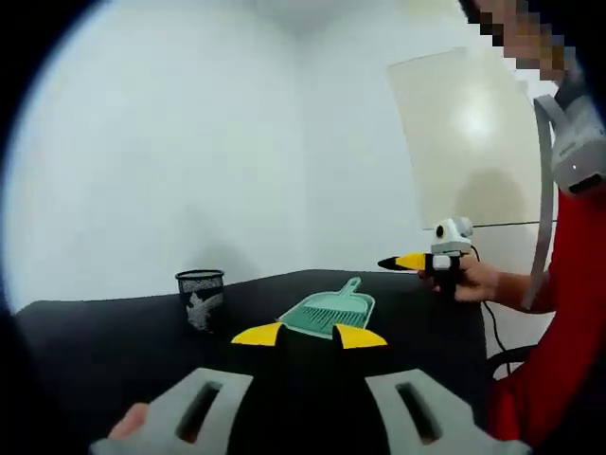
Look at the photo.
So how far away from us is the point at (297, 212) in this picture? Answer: ~92.8 cm
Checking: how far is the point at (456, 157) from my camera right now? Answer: ~50.7 cm
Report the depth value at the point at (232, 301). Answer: ~44.3 cm
